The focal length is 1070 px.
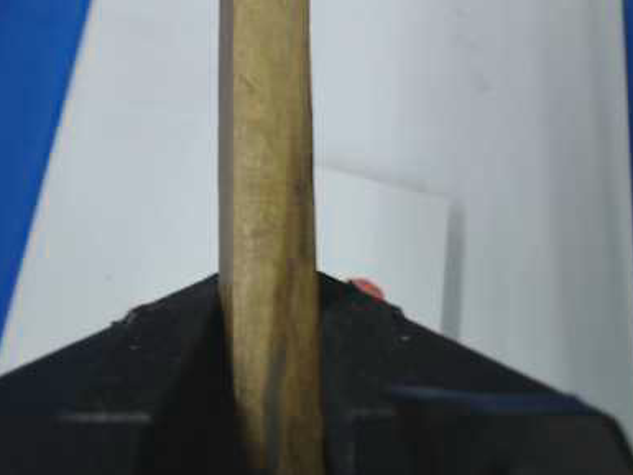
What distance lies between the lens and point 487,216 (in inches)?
16.78

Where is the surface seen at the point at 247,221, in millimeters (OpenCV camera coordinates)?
(-8, -2, 124)

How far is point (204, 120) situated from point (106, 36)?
5.3cm

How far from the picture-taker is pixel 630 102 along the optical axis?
0.477m

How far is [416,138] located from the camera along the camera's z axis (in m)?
0.435

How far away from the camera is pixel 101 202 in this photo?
0.388m

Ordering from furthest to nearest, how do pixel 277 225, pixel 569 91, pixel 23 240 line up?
pixel 569 91, pixel 23 240, pixel 277 225

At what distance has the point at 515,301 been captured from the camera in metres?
0.411

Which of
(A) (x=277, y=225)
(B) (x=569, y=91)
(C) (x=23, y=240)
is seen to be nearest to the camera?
(A) (x=277, y=225)

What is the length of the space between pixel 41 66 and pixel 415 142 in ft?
0.494

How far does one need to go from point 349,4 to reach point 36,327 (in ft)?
0.649

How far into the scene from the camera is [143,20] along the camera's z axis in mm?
431

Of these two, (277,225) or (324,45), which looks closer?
(277,225)

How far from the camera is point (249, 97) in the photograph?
0.129 meters

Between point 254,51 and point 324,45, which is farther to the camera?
point 324,45

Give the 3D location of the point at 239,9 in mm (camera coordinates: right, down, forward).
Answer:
(-10, -28, 133)

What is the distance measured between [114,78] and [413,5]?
138 mm

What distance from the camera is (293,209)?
125 millimetres

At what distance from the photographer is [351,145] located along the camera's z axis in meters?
0.425

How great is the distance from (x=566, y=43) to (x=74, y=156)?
0.225 meters

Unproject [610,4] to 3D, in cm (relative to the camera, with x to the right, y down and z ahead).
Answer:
(13.5, -10.8, 49.8)
